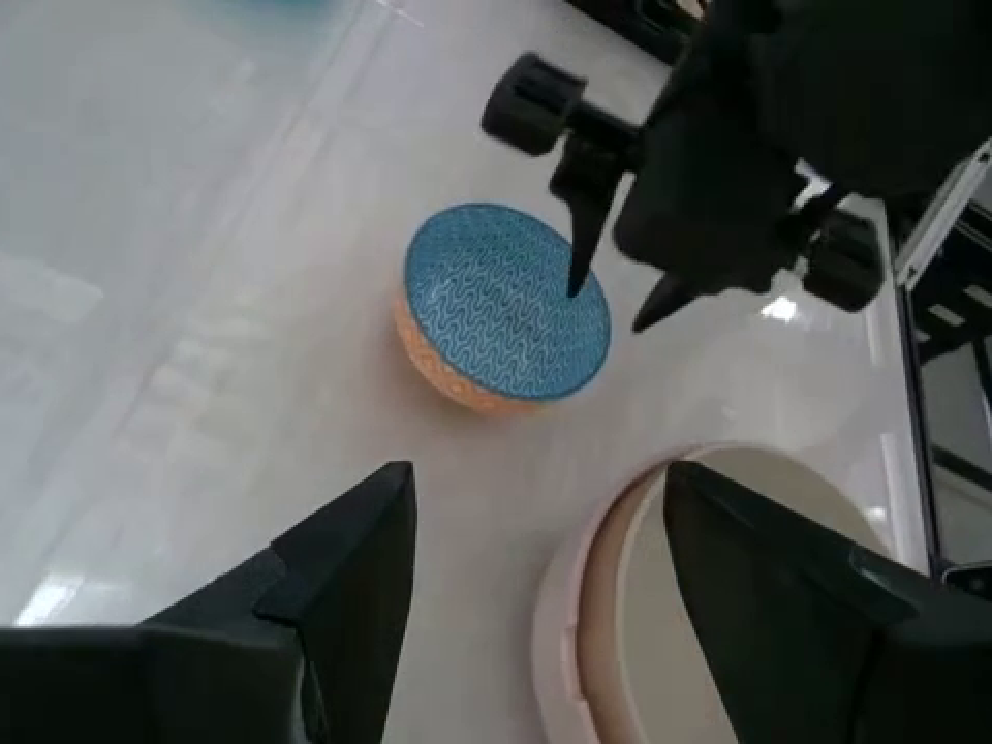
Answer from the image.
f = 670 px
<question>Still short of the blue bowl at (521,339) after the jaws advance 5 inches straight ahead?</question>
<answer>Yes.</answer>
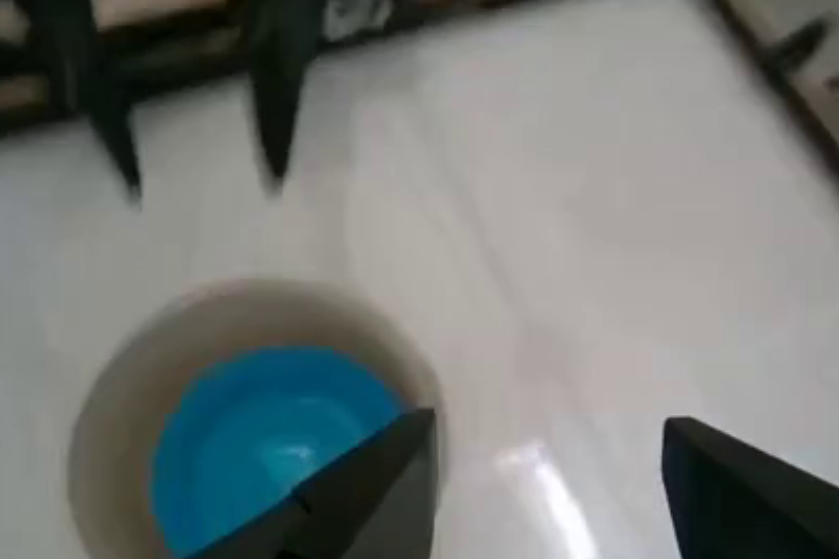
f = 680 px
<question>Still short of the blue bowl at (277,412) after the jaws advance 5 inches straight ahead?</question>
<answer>Yes.</answer>
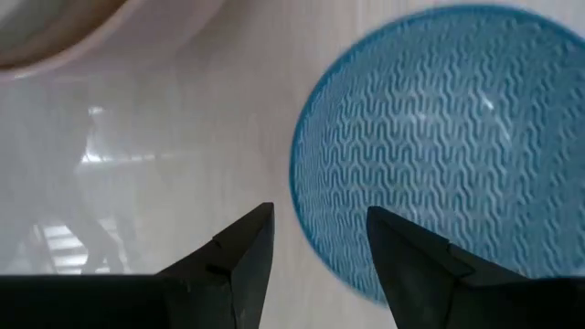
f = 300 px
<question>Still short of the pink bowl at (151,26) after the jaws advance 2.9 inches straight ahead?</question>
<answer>Yes.</answer>
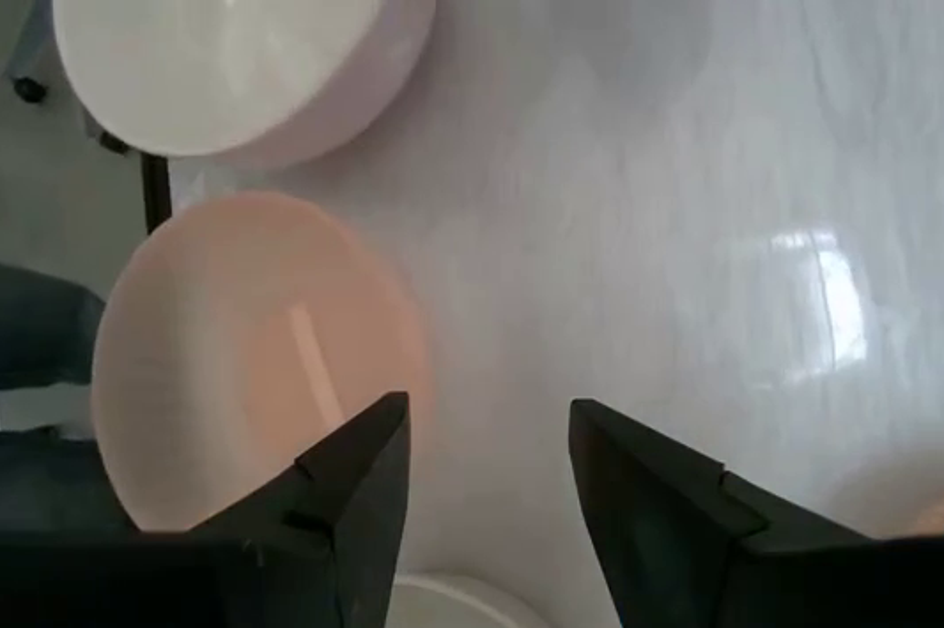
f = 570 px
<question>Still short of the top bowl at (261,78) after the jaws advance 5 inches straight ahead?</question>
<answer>Yes.</answer>
